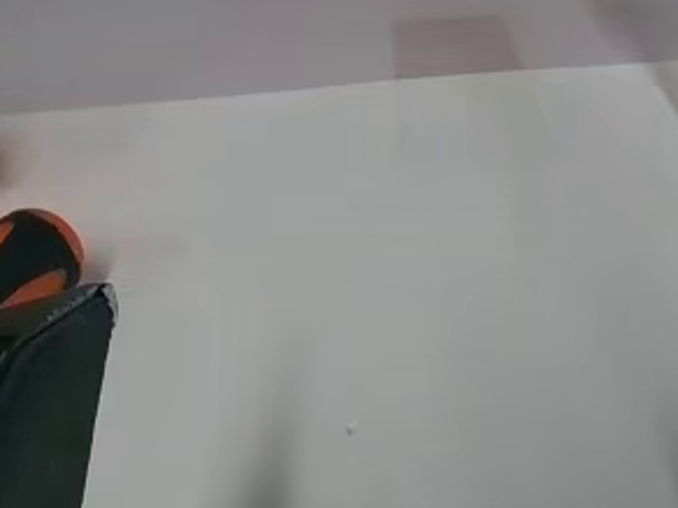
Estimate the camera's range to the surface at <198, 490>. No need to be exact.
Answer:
18 centimeters
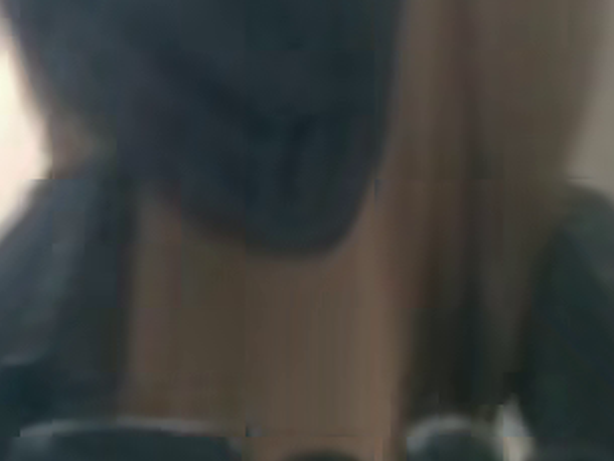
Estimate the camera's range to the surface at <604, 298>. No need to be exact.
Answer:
8 centimeters
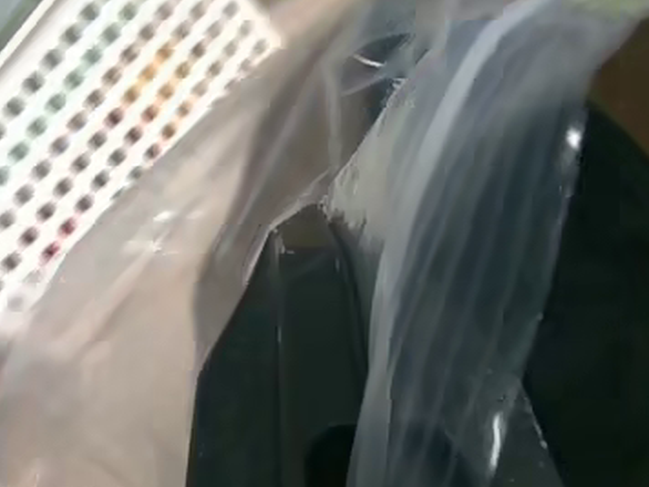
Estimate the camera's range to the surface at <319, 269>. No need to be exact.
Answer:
7 centimeters
